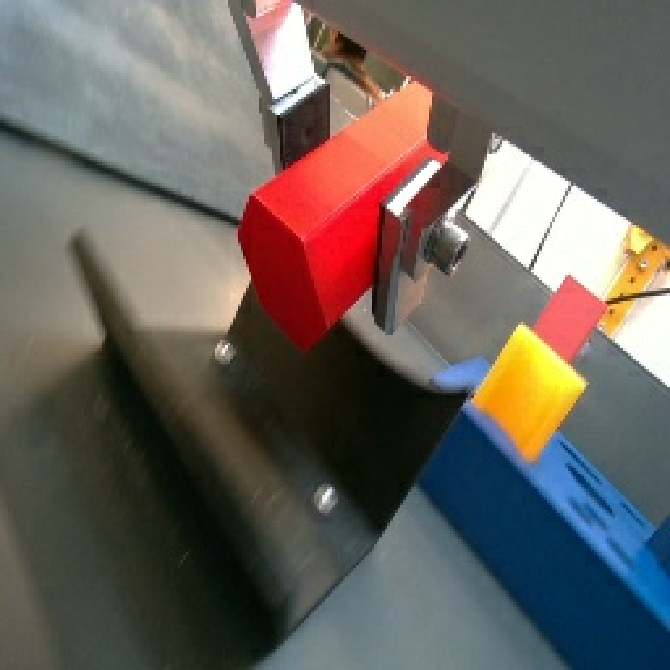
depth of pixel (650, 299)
The depth is 54.8 centimetres.
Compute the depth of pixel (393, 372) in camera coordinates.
That's 18.6 centimetres.
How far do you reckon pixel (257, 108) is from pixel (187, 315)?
Looks like 29.1 centimetres.
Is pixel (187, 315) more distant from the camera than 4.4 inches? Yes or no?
yes
